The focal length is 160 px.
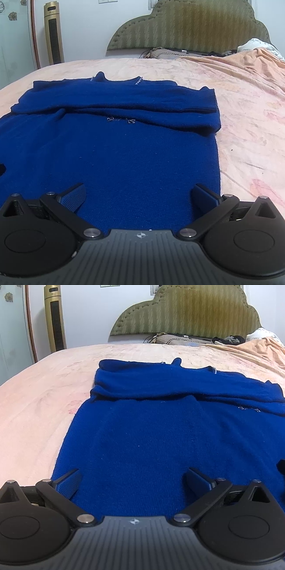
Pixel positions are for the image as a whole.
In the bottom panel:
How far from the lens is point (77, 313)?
3.576 ft

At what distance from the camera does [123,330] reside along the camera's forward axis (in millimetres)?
1254

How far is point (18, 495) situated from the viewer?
0.205ft

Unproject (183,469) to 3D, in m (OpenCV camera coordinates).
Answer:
(0.038, 0.038, 0.144)

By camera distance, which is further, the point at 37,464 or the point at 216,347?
the point at 216,347

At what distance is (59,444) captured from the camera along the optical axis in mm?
176

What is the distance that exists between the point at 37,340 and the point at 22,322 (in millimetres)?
269

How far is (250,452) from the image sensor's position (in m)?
0.159

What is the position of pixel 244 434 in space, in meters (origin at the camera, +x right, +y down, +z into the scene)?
(0.140, 0.008, 0.191)

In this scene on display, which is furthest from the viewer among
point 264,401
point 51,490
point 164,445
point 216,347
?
point 216,347

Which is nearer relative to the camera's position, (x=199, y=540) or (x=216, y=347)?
(x=199, y=540)

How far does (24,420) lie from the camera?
0.671 ft

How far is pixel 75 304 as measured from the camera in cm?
103.4

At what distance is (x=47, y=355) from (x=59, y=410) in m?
1.436

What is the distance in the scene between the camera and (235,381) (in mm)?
303

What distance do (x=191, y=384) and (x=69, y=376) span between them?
0.271 metres

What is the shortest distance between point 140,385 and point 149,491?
7.00 inches
